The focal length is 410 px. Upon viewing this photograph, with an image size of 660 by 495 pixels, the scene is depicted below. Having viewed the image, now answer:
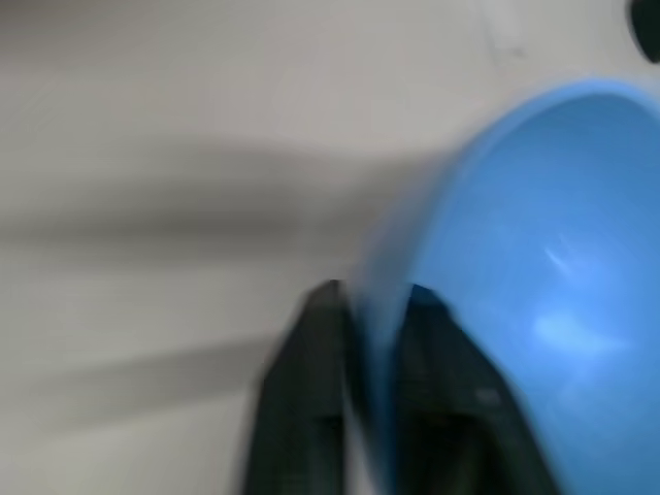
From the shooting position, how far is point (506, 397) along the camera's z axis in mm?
63

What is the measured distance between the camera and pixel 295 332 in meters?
0.07

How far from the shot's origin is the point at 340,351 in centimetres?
6.6

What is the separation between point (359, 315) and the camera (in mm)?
75

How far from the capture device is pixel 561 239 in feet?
0.49

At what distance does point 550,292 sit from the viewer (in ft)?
0.50

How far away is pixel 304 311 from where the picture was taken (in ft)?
0.24

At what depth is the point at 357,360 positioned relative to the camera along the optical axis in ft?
0.24

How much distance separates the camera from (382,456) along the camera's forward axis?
0.219ft
